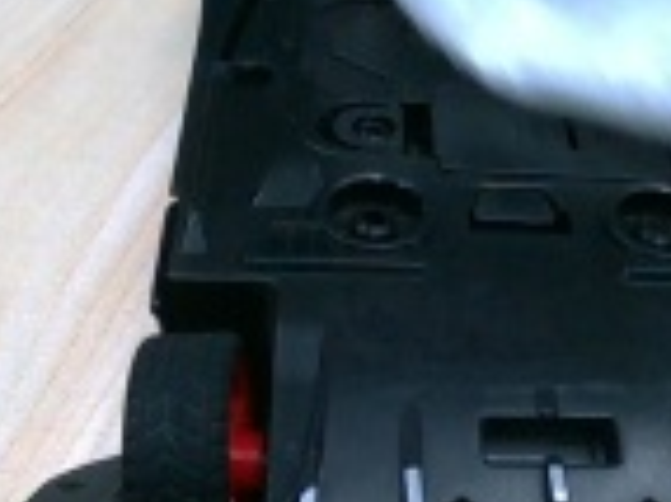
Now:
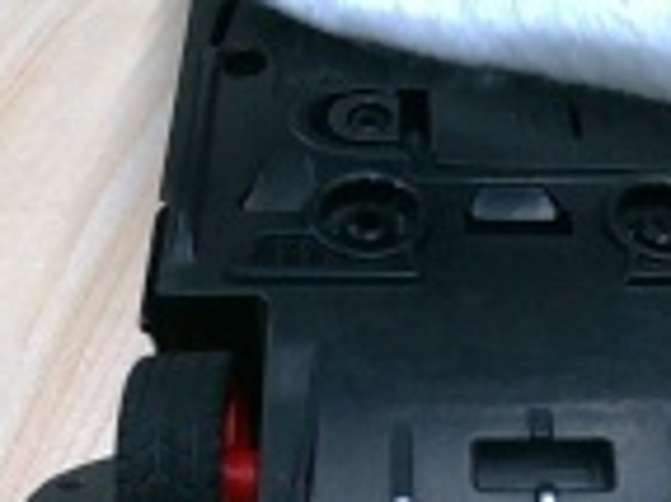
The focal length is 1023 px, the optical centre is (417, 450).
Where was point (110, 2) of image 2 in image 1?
out of view
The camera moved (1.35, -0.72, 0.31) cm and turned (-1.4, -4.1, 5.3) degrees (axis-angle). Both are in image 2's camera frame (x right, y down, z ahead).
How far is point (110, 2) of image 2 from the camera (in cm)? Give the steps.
Same point in image 1: out of view, so can't triangulate
Estimated depth ≈ 17.8 cm
